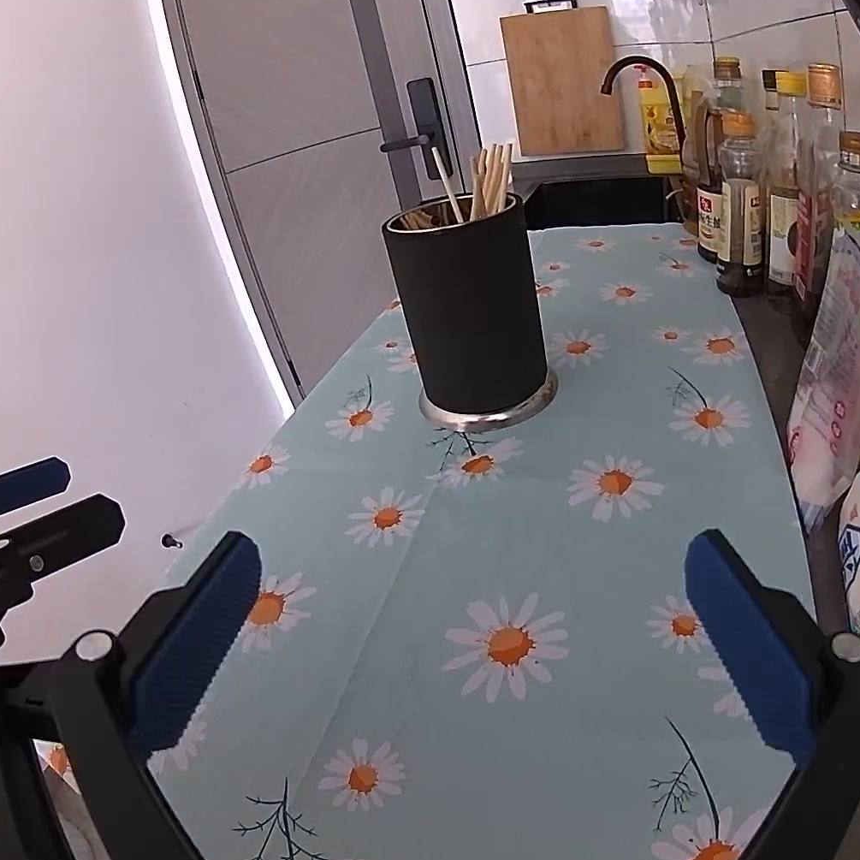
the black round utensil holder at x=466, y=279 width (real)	10.0 cm
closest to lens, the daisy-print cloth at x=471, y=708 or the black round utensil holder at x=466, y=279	The daisy-print cloth
